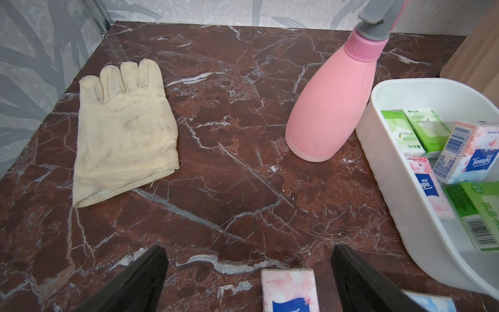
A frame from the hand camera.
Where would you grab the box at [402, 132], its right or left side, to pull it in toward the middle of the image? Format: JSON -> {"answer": "left"}
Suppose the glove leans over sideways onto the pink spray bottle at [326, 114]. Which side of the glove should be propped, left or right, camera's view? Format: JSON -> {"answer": "right"}
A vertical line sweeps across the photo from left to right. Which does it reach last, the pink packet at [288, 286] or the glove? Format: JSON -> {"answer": "the pink packet"}
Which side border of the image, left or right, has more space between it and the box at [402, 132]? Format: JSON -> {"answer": "left"}
